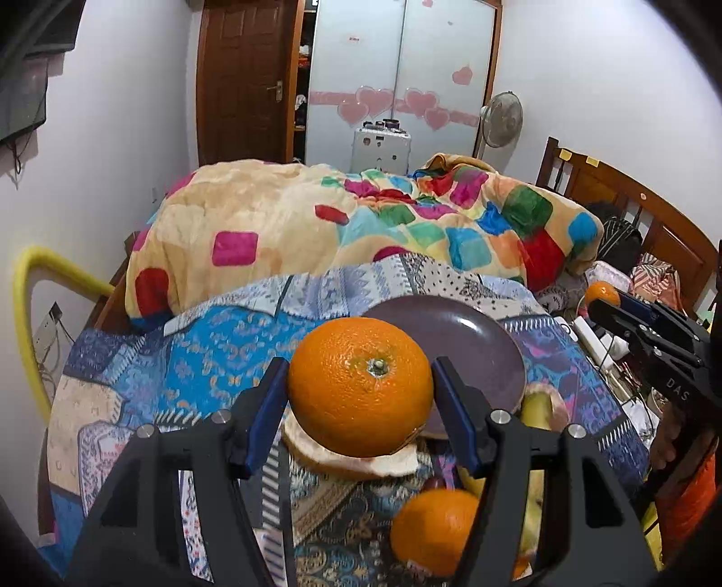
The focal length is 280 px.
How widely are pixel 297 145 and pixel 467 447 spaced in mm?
2091

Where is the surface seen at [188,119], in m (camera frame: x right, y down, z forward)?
(-1.564, -1.546, 1.785)

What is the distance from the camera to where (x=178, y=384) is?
229 mm

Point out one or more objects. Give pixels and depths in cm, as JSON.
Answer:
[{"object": "patterned cloth", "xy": [216, 342], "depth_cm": 27.9}, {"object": "plate", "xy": [488, 334], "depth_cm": 30.9}]

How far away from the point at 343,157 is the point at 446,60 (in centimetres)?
114.0

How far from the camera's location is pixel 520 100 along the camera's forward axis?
1382mm

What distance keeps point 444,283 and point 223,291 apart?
0.398 m

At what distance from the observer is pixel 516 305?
1.184ft

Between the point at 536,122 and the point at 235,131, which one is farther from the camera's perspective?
the point at 235,131

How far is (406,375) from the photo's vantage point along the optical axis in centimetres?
9.9

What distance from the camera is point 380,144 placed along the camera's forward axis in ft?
4.975

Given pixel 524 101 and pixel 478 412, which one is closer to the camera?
pixel 478 412

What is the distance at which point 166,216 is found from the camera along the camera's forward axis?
0.505 metres

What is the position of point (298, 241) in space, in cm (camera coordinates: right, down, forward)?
(-12.0, -9.3, 51.2)

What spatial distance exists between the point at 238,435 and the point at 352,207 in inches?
27.05

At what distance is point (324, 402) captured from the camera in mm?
92

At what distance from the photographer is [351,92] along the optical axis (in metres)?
1.571

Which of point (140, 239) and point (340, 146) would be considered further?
point (340, 146)
